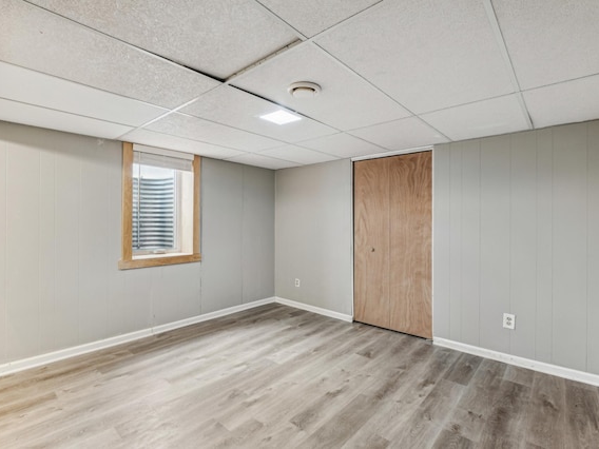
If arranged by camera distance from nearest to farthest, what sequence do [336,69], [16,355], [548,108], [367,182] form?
[336,69] < [548,108] < [16,355] < [367,182]

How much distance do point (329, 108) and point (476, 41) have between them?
1.08 metres

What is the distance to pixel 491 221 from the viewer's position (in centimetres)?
317

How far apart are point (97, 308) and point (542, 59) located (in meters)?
4.22

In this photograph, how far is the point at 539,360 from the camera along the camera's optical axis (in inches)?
114

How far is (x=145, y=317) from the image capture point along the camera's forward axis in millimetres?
3667

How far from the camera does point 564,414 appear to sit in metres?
2.23

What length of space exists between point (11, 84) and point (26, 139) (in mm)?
1074

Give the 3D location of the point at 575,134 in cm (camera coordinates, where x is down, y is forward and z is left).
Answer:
(-79, 273, -242)

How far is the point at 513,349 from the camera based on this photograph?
119 inches

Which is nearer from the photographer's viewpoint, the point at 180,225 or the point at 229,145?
the point at 229,145

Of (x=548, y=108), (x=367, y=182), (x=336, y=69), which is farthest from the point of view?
(x=367, y=182)

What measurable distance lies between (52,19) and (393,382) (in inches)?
128

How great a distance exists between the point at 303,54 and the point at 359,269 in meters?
3.13

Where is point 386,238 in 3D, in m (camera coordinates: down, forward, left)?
(0.18, 3.98, -1.11)

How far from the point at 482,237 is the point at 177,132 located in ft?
10.8

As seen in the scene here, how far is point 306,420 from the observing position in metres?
2.18

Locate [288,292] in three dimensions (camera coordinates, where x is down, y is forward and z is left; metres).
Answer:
(1.11, 5.07, 0.18)

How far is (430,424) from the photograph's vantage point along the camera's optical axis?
213cm

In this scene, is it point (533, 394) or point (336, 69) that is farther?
point (533, 394)

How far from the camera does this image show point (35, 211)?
9.55 ft

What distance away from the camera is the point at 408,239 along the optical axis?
12.4 ft

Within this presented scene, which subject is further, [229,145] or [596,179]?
[229,145]
